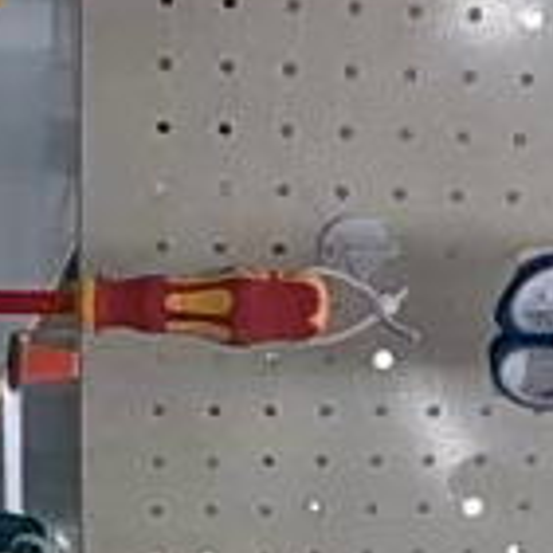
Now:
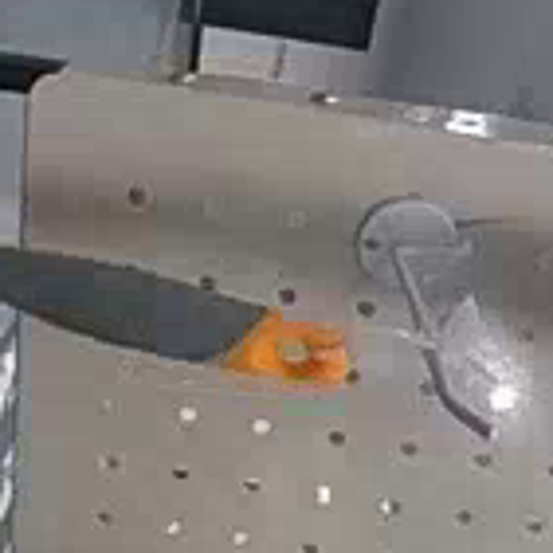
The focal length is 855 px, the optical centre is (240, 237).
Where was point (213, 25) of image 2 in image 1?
hidden
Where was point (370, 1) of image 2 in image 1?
hidden
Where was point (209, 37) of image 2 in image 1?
hidden
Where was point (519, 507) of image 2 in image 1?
[503, 132]
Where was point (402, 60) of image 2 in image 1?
hidden
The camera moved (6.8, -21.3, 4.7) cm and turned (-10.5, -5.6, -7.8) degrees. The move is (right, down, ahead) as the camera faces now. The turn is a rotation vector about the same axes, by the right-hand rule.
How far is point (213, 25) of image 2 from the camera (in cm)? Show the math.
In image 1: hidden, so can't triangulate
Estimated depth ≈ 584.7 cm
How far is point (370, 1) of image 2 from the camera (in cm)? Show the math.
In image 1: hidden, so can't triangulate
Estimated depth ≈ 569.6 cm
